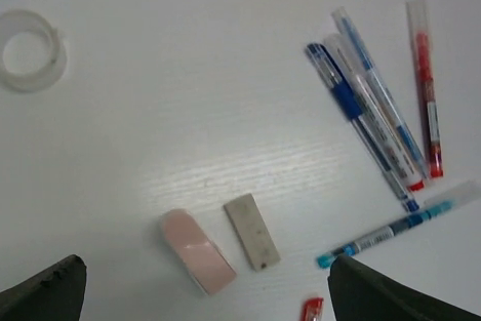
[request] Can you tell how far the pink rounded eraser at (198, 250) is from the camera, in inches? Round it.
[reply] 10 in
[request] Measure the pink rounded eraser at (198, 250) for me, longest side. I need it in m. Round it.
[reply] 0.06 m
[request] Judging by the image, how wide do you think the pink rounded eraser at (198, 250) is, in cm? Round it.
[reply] 2 cm
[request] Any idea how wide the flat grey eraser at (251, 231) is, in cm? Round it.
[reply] 2 cm
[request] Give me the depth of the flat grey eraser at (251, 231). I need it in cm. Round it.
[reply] 29 cm
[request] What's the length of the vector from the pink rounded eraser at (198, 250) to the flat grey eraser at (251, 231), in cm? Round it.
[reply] 5 cm
